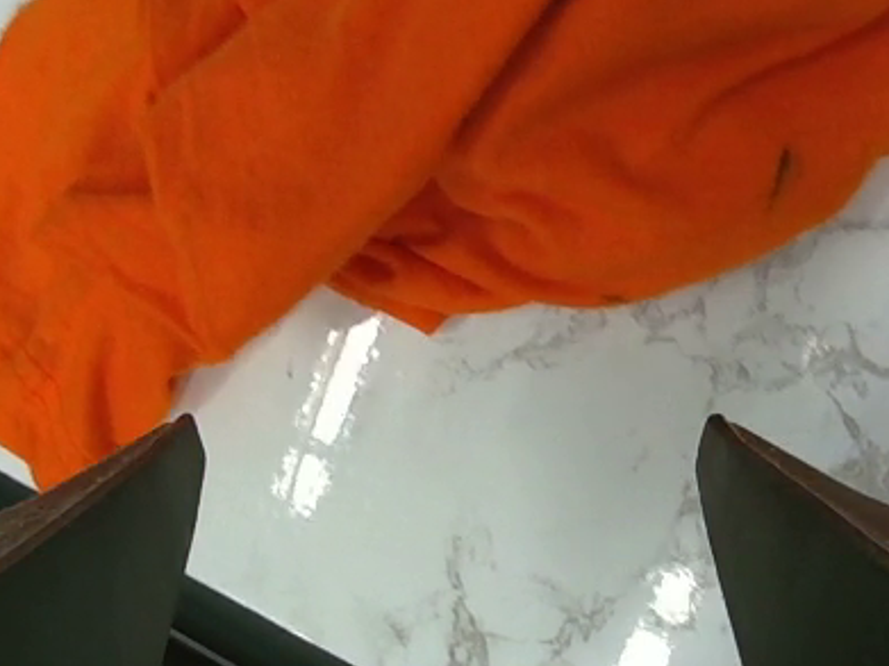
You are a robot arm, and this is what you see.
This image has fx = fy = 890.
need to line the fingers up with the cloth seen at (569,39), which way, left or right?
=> right
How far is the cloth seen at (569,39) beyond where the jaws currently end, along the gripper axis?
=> 0.077m
